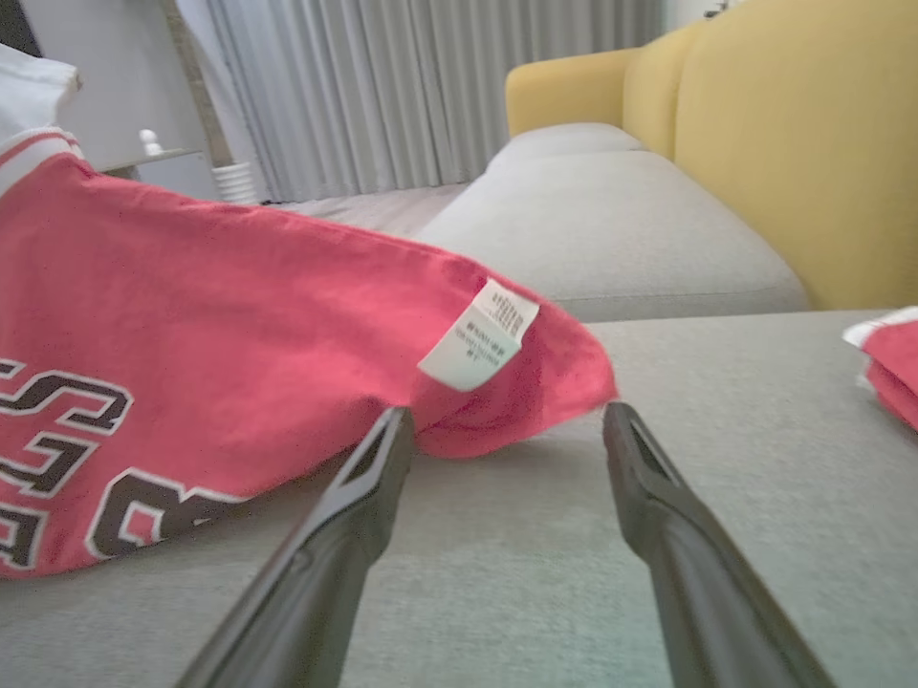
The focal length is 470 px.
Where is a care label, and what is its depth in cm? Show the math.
Position in the image: (480, 333)
Edges: (446, 385), (518, 296)
Size in pixels = √((518 − 446)² + (385 − 296)²) = 114 px
Real size ≈ 4.7 cm
Distance = focal length × real size ÷ size in pixels = 470 × 4.7 ÷ 114 = 19.4 cm
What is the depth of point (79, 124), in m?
2.22
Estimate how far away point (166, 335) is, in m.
0.20
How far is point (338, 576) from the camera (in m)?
0.07
